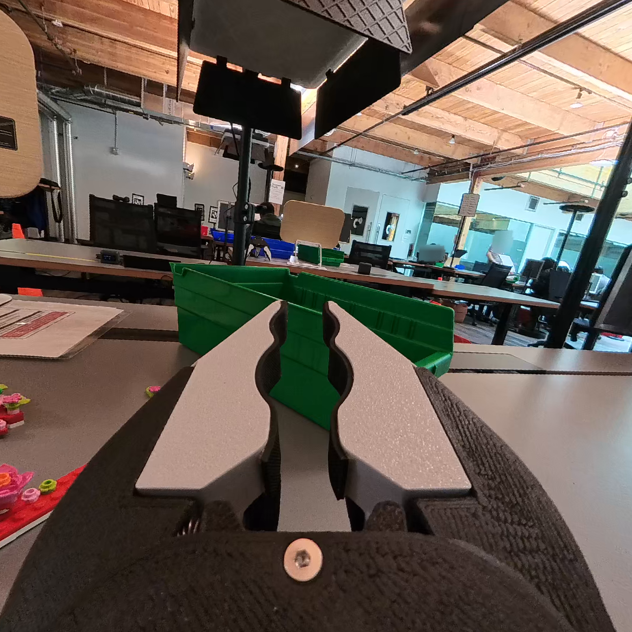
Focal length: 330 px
Which is further off, point <180, 292> or point <572, 44>? -> point <572, 44>
Depth check: is point <63, 50> in front of point <142, 208> from the camera's point of view? -> nope
Quick one: depth of point <427, 69>? -> 4.50 meters
Which is more close to camera, point <45, 304> or point <79, 601>? -> point <79, 601>
Point <142, 208> from point <427, 69>, distance? -> 4.12 meters
